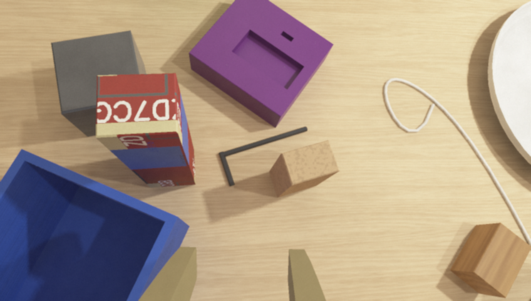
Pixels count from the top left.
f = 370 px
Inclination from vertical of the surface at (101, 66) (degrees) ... 90
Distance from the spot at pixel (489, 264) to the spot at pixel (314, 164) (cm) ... 17
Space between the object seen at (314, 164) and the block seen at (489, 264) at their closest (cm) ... 14
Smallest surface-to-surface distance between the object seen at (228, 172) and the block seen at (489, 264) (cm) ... 17
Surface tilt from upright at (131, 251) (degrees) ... 90
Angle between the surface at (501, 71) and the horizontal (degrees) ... 0
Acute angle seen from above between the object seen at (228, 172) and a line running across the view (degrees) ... 20
